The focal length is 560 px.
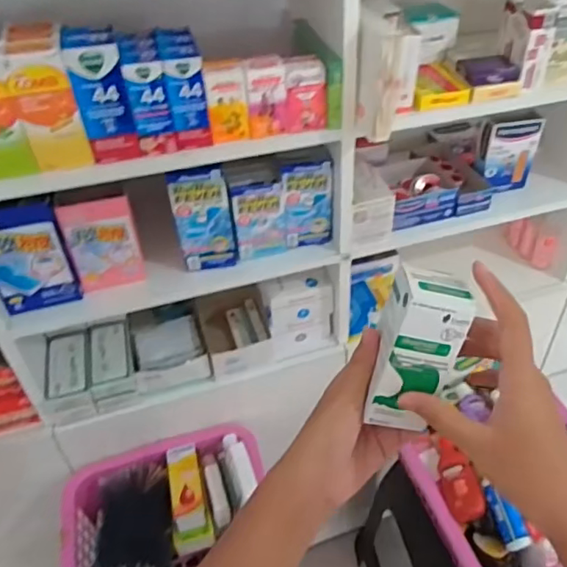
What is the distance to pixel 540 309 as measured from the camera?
1125 mm

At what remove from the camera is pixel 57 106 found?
2.044 feet

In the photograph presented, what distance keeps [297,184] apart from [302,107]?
137mm

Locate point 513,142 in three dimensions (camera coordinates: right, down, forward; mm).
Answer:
(381, -233, 878)

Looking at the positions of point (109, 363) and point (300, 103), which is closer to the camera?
point (300, 103)

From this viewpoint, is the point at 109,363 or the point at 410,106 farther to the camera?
the point at 109,363

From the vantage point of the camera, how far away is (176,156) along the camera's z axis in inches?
27.54

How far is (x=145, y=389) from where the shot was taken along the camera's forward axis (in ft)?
3.094

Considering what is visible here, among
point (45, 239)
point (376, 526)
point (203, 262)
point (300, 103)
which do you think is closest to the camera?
point (300, 103)

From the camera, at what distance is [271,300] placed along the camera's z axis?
3.118 ft

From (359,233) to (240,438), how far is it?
16.45 inches

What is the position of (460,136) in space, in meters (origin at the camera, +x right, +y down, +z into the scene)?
(0.335, -0.278, 1.012)

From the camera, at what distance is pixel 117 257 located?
2.675 ft

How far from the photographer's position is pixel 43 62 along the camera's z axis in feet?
1.907

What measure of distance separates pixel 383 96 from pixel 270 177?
23.5cm

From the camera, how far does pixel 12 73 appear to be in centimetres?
58.5

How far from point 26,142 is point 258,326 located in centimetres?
49.4

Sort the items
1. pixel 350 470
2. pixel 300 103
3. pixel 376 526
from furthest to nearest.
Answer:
pixel 376 526
pixel 300 103
pixel 350 470

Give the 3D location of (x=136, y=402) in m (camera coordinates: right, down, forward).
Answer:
(-0.236, 0.191, 0.951)

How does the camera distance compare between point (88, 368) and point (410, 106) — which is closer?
point (410, 106)

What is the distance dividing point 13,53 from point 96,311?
387 mm

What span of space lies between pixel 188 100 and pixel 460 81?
380 millimetres

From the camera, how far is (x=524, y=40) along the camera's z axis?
729 millimetres
